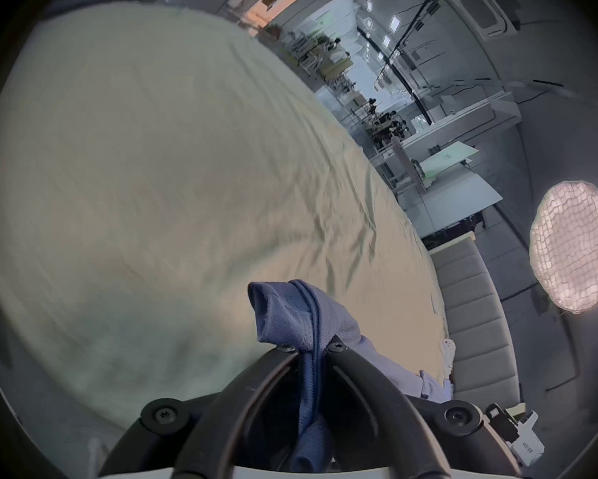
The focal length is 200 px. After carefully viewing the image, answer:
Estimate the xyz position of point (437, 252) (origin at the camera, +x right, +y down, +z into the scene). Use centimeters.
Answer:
(100.1, 9.0, 122.6)

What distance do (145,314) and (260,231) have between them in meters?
0.14

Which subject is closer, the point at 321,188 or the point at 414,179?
the point at 321,188

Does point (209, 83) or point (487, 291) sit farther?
point (487, 291)

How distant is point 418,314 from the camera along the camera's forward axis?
0.53 m

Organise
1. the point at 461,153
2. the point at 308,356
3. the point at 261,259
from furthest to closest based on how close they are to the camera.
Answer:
the point at 461,153
the point at 261,259
the point at 308,356

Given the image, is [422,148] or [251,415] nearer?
[251,415]

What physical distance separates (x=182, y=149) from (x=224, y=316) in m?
0.17

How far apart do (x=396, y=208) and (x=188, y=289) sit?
0.99 meters

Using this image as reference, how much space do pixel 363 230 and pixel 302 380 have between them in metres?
0.39

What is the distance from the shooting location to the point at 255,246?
0.647ft

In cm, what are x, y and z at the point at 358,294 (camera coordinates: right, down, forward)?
(9.5, 8.9, 30.4)

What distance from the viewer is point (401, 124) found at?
5368 millimetres

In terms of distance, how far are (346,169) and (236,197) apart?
16.50 inches

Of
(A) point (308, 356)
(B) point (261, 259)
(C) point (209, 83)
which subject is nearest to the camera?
(A) point (308, 356)

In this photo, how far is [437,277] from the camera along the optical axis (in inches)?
43.68

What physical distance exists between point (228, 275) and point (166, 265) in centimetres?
5.4

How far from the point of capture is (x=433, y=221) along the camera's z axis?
108.13 inches

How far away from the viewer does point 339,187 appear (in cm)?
43.6

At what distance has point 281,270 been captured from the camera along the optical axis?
0.690 ft

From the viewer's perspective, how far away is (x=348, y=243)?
1.143 ft

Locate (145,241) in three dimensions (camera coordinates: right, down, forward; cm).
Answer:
(-11.3, 0.0, 12.0)

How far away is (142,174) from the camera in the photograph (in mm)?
133
